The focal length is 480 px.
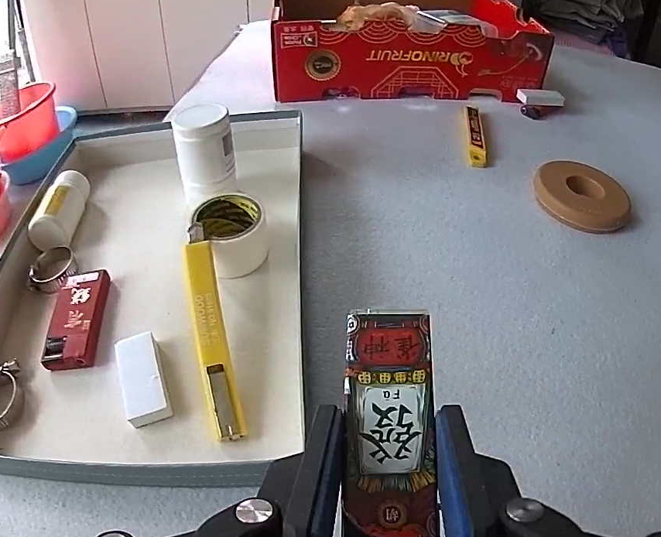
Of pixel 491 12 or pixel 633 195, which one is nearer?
pixel 633 195

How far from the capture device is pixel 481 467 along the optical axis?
0.087 metres

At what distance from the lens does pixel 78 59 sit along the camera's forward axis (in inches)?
54.21

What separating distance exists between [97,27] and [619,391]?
165.5cm

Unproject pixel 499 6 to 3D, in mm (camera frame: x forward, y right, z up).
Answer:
(525, 208, 347)

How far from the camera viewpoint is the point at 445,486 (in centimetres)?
9.1

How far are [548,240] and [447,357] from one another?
0.133 metres

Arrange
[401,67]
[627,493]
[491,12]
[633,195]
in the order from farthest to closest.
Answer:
[491,12] → [401,67] → [633,195] → [627,493]

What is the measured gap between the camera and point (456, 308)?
0.901 ft

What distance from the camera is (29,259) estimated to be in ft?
0.960

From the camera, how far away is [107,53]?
1.353 metres

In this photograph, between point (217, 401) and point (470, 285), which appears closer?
point (217, 401)

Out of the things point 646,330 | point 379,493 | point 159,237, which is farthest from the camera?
point 159,237

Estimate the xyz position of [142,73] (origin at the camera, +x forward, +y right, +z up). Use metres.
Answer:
(1.400, -0.636, 0.648)

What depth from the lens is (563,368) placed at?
0.795 feet

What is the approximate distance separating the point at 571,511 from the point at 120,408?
234mm

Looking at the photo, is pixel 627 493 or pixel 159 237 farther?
pixel 159 237

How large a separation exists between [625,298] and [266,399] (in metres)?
0.240

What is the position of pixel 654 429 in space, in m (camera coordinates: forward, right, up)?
(0.210, 0.180, -0.088)

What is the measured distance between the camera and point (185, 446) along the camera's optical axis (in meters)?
0.214

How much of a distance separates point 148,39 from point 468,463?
1.563m

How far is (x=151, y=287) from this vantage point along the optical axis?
0.284 m
